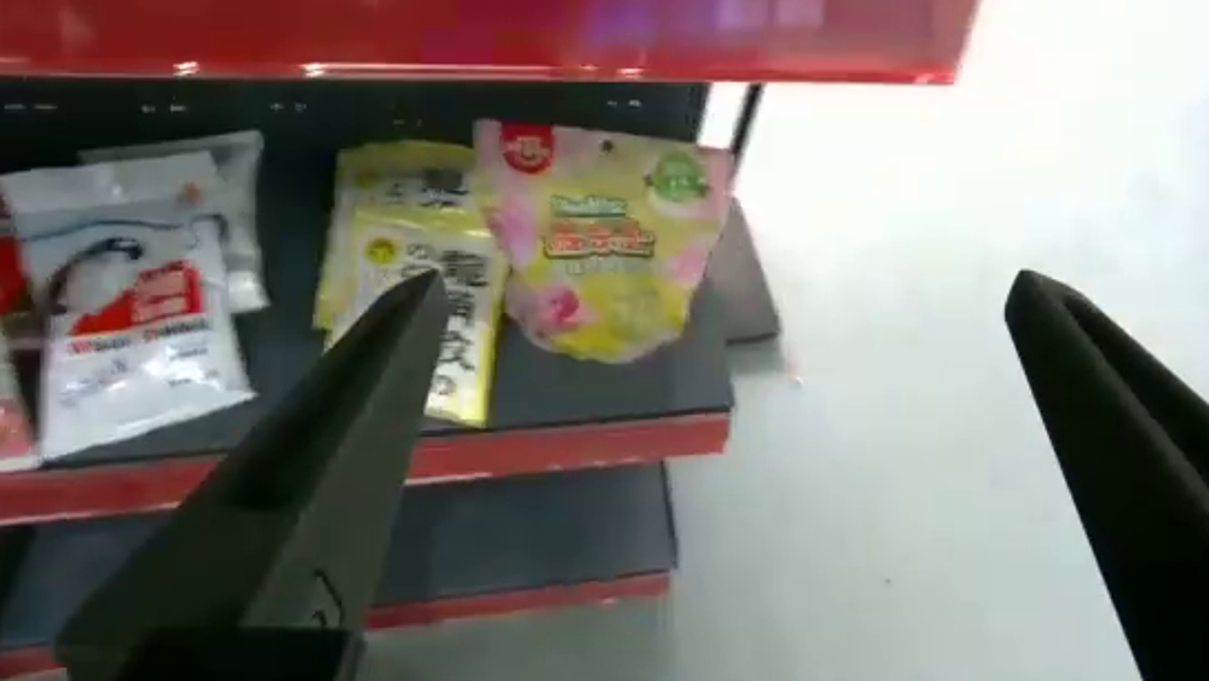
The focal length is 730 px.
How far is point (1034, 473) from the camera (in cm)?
122.9
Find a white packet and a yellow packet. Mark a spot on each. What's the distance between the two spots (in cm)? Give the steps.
White packet: pixel (116, 220), depth ≈ 56.3 cm
Yellow packet: pixel (407, 240), depth ≈ 62.7 cm
Offset in the image plane ≈ 20.3 cm
Depth offset = 62.7 − 56.3 = 6.4 cm
Straight-line distance = √(offset in the image plane² + depth offset²) = √(20.3² + 6.4²) = 21.3 cm
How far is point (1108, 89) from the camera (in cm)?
167.7
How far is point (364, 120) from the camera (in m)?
0.666
